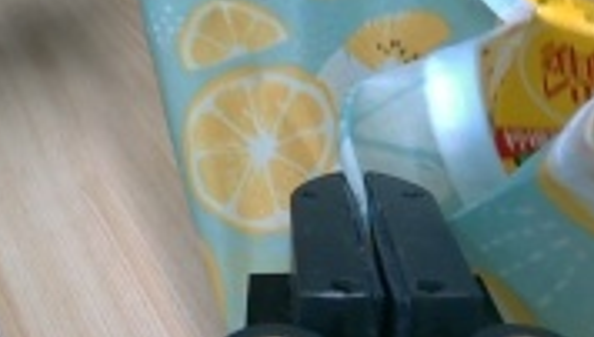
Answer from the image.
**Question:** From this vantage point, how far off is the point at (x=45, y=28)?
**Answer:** 40.2cm

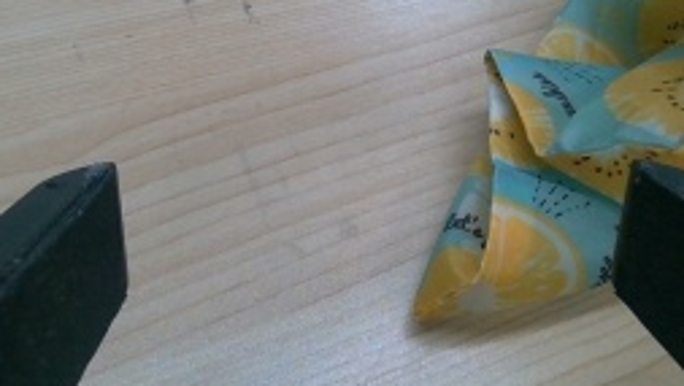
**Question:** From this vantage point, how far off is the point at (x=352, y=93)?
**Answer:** 19.9cm

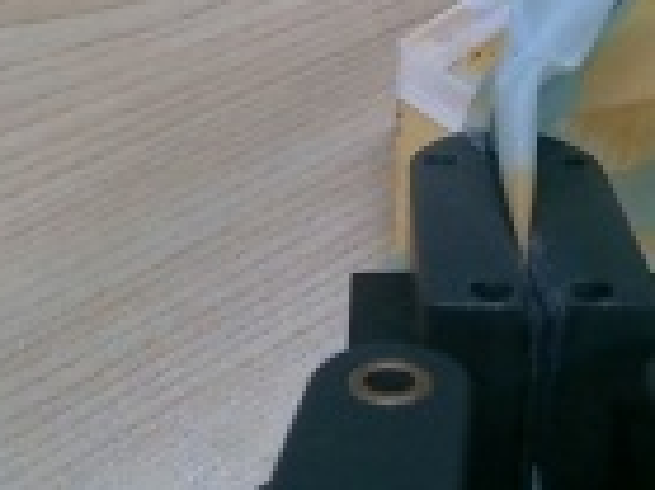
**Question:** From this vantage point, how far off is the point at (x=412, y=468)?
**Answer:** 6.5cm

